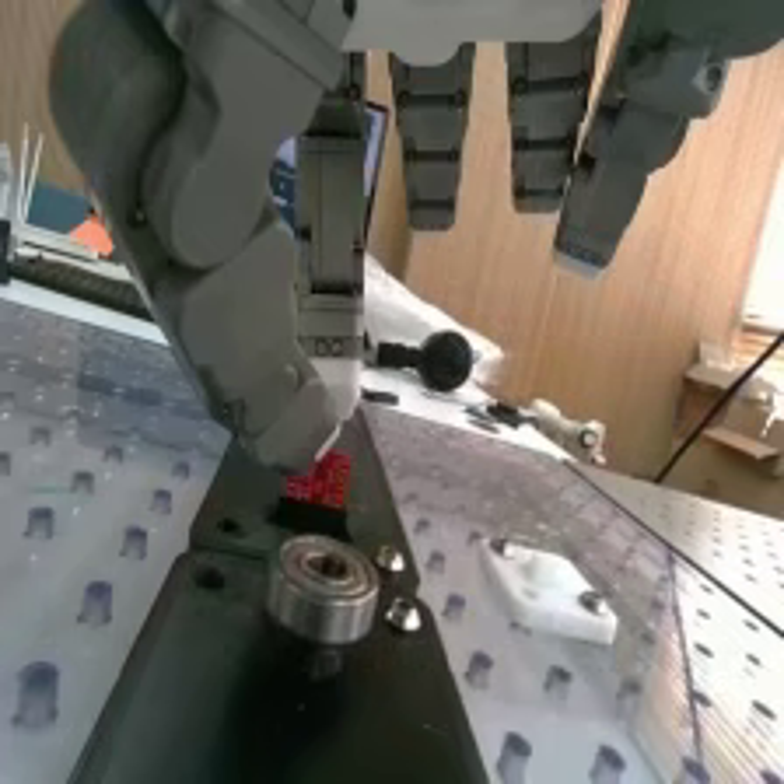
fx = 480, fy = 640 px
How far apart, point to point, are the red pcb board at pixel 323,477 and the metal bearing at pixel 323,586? Estimated: 6 cm.
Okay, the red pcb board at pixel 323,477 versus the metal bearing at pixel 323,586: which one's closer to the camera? the metal bearing
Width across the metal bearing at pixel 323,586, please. About 2 cm.
